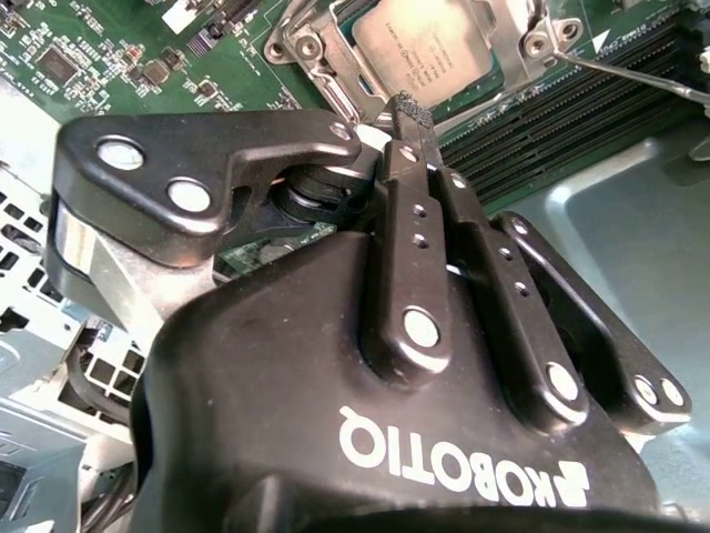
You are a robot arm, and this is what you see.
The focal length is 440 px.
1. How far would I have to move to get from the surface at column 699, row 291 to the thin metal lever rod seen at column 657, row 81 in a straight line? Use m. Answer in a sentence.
They're about 0.071 m apart.
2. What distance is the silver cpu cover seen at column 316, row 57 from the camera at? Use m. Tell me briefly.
Estimated at 0.161 m.
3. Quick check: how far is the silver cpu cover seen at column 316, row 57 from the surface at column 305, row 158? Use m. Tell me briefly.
Roughly 0.084 m in a straight line.
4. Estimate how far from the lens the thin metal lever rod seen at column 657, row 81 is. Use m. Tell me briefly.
Estimated at 0.133 m.
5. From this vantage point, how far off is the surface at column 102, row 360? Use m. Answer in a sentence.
The camera is 0.224 m from the surface at column 102, row 360.
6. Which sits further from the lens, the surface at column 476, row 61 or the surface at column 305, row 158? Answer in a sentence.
The surface at column 476, row 61 lies farther out.
